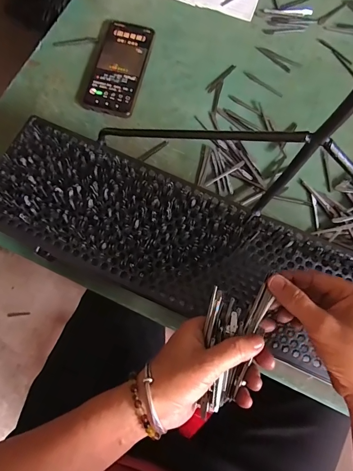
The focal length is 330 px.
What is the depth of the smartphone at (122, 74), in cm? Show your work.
Edge pixels: (133, 24), (106, 113)
Real size parallel to the image plane ≈ 14.3 cm
Apparent size = √((133 − 106)² + (113 − 24)²) = 93 px
Depth = focal length × real size ÷ apparent size = 330 × 14.3 ÷ 93 = 50.7 cm
